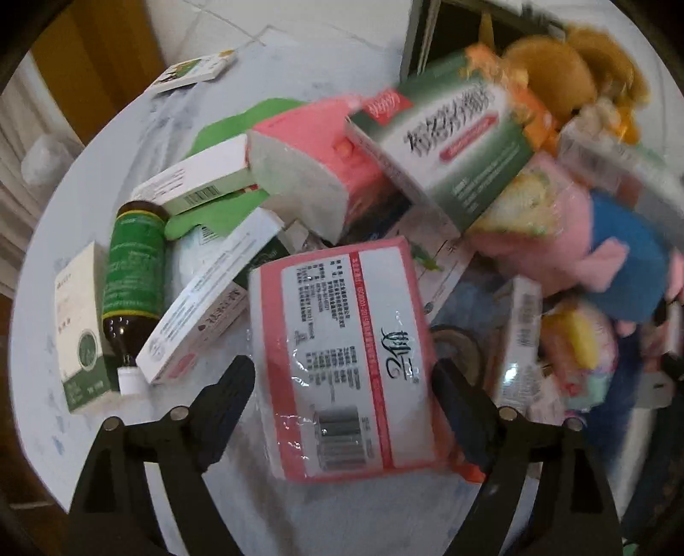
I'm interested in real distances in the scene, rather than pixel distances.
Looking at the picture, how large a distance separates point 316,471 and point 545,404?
0.512 feet

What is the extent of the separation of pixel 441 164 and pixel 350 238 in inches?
3.28

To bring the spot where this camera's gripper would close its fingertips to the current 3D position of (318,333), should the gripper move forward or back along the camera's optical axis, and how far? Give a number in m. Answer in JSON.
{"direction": "back", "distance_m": 0.021}

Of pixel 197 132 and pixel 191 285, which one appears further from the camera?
pixel 197 132

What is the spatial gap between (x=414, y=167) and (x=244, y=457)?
0.652 feet

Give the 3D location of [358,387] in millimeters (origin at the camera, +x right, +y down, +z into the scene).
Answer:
(7, 40, 101)

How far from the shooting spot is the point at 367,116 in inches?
4.43

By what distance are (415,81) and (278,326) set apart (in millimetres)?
148

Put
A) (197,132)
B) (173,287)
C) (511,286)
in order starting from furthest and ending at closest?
(197,132)
(173,287)
(511,286)

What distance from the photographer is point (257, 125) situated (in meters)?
0.132

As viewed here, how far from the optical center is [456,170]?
0.112m

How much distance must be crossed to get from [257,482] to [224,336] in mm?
104

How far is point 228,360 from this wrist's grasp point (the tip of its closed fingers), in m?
0.080

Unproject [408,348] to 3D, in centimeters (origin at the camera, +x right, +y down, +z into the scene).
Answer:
(2.8, 2.5, 10.4)

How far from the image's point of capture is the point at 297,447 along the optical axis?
0.097 m

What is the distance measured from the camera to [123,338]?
0.407 ft

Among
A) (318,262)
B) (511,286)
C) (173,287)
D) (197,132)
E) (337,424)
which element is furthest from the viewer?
(197,132)

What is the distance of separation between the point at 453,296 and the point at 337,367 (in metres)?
0.114

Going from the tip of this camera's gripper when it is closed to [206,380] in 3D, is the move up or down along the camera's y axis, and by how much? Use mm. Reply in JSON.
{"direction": "down", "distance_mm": 28}

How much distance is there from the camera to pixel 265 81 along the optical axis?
0.930 ft

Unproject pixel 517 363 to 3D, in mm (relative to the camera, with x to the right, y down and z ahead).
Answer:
(105, 45, 126)

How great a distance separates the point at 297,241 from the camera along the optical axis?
148mm

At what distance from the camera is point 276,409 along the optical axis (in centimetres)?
10.4

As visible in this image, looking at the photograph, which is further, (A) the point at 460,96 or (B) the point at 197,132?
(B) the point at 197,132

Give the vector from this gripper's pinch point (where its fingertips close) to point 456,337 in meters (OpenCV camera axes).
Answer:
(0.076, -0.003, 0.027)

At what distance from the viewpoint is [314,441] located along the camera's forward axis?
0.316ft
